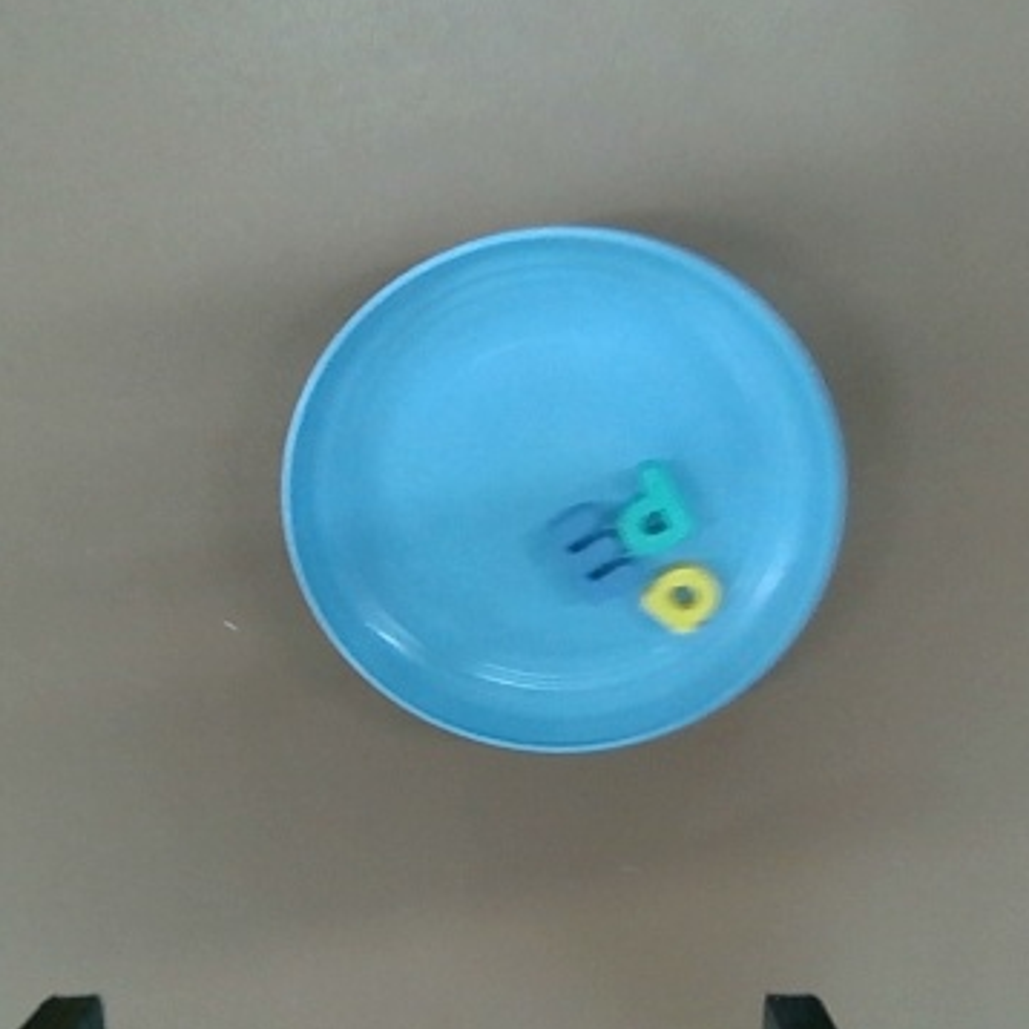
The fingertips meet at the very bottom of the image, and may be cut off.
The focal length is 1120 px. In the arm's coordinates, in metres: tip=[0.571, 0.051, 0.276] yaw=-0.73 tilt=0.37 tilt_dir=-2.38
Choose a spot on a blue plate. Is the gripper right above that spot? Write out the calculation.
Blue plate: at (567, 458)
Spot straight below the gripper: (500, 449)
Gap right in the image ~ 0.025 m
Gap up in the image ~ -0.003 m
Image right, in the arm's axes = (cos(yaw), sin(yaw)) = (cos(-0.73), sin(-0.73)) = (0.745, -0.667)
Image up, in the arm's axes = (-sin(yaw), cos(yaw)) = (0.667, 0.745)
Move = gap right * image right + gap up * image up = 0.025 * (0.745, -0.667) + (-0.003) * (0.667, 0.745) = (0.017, -0.019) m
Goal = tip + move = (0.571, 0.051) + (0.017, -0.019) = (0.588, 0.032) m
Length of the move = sqrt(0.017**2 + (-0.019)**2) = 0.025 m
Lined up (within 0.02 m)? 0.025 >= 0.02, so no
